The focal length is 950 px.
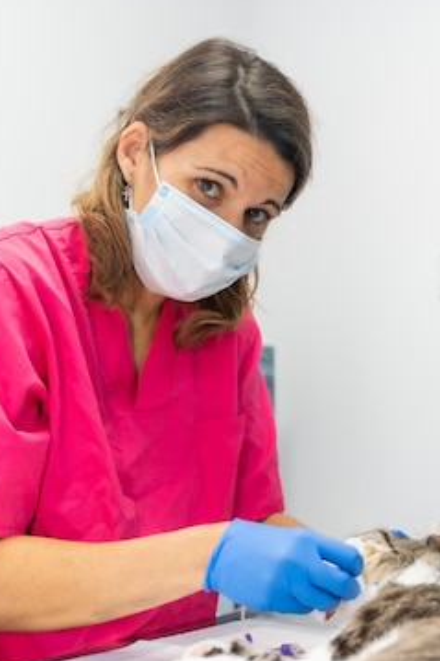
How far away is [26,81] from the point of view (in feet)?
8.35

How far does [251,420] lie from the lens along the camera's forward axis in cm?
166

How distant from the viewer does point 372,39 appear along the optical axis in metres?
2.97

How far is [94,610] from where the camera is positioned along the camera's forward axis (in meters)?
1.15

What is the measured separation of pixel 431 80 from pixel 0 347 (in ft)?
6.58

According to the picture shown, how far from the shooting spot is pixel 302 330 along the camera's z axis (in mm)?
3085

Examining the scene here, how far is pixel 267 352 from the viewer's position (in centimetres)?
302

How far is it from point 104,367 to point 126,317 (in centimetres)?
9

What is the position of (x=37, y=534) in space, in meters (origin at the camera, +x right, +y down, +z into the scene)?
(-0.25, 0.28, 1.29)

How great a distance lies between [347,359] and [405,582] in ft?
5.51

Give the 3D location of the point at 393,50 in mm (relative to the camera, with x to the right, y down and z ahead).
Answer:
(525, -847, 2921)

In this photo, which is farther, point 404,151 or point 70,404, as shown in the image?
point 404,151

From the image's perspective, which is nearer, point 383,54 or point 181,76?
point 181,76

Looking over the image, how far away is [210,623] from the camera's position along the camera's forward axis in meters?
1.48

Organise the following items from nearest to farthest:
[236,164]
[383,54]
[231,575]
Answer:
1. [231,575]
2. [236,164]
3. [383,54]

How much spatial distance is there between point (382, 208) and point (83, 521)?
1.87 m

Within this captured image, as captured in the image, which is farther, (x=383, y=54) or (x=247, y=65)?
(x=383, y=54)

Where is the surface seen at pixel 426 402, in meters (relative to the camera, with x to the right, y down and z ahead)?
(0.61, 0.21, 2.78)

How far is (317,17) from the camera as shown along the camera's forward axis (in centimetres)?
312

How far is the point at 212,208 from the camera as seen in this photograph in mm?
1391

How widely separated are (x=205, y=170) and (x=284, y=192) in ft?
0.48

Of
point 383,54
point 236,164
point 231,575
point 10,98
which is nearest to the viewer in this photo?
point 231,575

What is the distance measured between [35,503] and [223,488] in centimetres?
40
